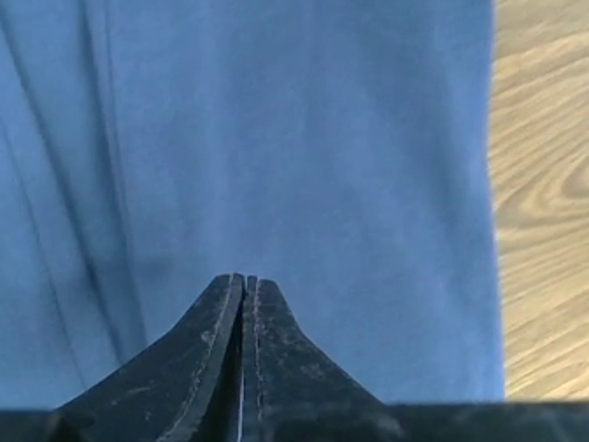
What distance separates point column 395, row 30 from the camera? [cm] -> About 19.0cm from the camera.
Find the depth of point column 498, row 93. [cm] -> 21.3cm from the camera.
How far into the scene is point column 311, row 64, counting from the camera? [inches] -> Somewhere near 7.4in.
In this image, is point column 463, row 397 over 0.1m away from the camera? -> Yes.
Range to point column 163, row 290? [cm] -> The camera is 18.7cm from point column 163, row 290.
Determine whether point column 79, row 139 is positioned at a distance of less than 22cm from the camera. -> Yes.
